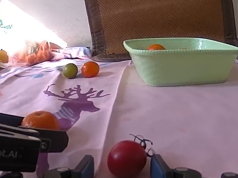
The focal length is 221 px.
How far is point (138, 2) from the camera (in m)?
0.51
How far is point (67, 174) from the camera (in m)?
0.10
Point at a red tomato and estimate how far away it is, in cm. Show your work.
Position in the image: (127, 159)
Opposite edges: (109, 151), (143, 168)
Apparent span = sqrt((143 - 109)^2 + (168 - 151)^2) = 38 px
Actual span: about 2.6 cm
Distance = focal length * actual span / apparent span = 221 * 2.6 / 38 = 15.1 cm
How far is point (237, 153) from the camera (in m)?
0.16
